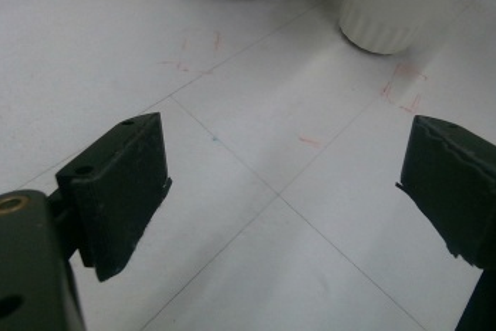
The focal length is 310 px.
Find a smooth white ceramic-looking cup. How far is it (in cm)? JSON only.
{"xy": [384, 14], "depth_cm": 20.7}
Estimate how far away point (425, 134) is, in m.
0.087
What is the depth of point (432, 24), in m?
0.271
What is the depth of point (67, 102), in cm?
17.9
